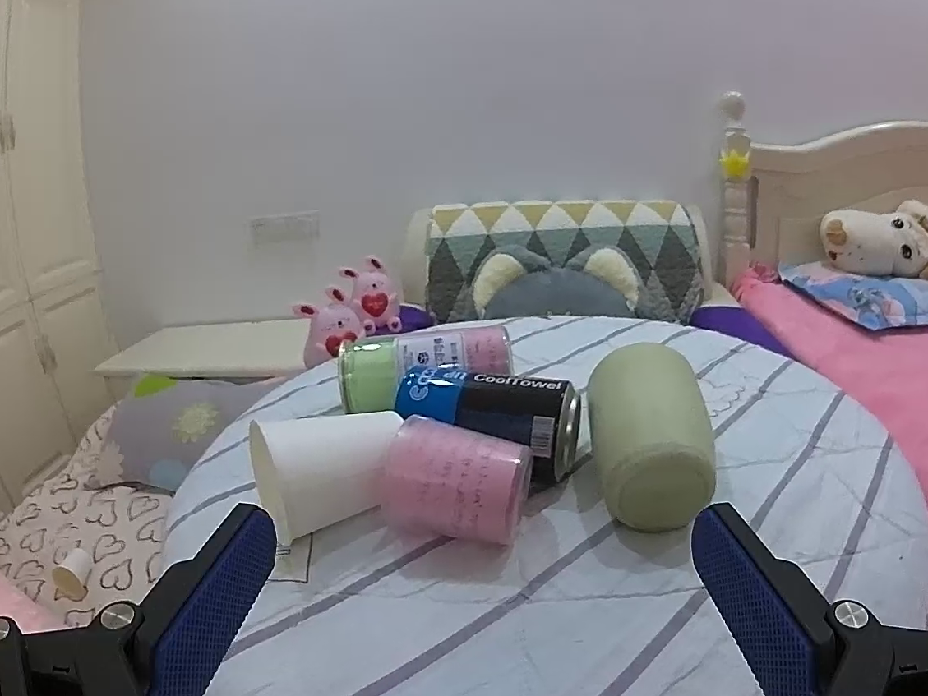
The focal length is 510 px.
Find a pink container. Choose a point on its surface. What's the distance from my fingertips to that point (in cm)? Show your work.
Where the fingertips would meet: pixel (479, 493), depth ≈ 13.1 cm
Pink container: pixel (448, 479), depth ≈ 24.6 cm
Forward = object depth − fingertip depth = 24.6 − 13.1 = 11.5 cm
Right of the fingertips ≈ -1.5 cm
Down from the fingertips ≈ 2.3 cm
Total distance = √(forward² + right² + down²) = √(11.5² + (-1.5)² + 2.3²) = 11.8 cm
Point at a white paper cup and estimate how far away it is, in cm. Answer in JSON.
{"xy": [316, 467], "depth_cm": 25.3}
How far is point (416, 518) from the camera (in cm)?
25.3
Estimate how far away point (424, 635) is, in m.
0.203
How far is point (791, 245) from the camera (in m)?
1.176
